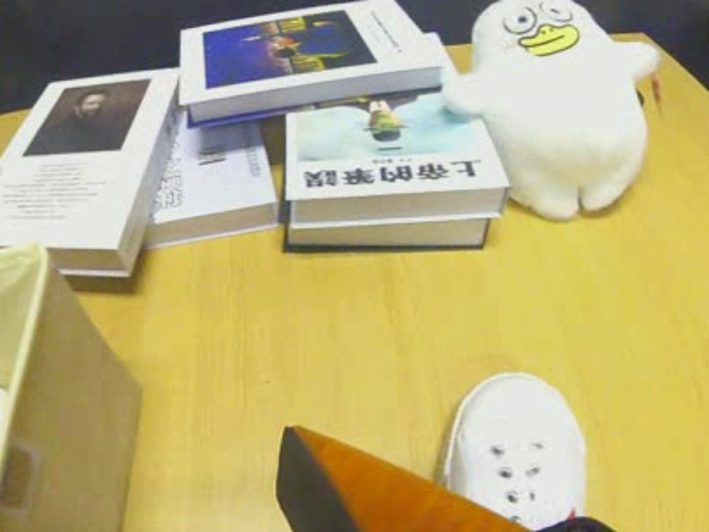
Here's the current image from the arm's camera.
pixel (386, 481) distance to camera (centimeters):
13.0
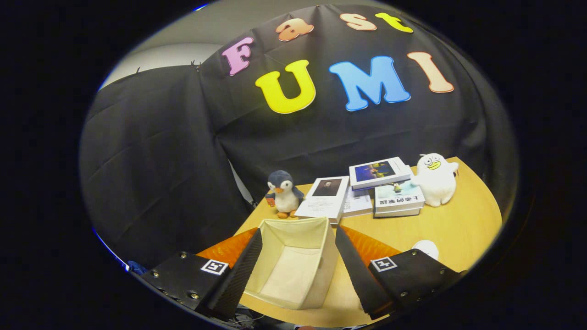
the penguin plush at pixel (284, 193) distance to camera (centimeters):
58.7
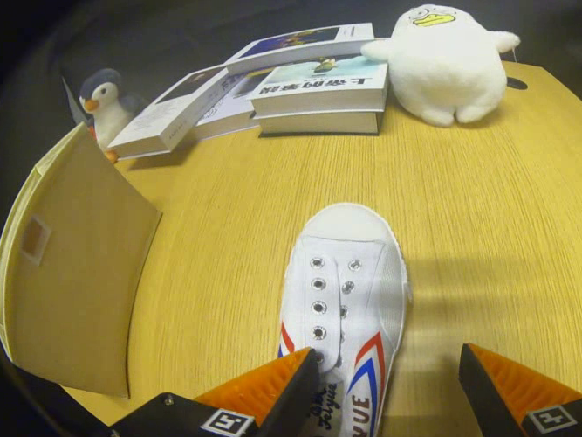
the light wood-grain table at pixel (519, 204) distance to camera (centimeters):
20.7
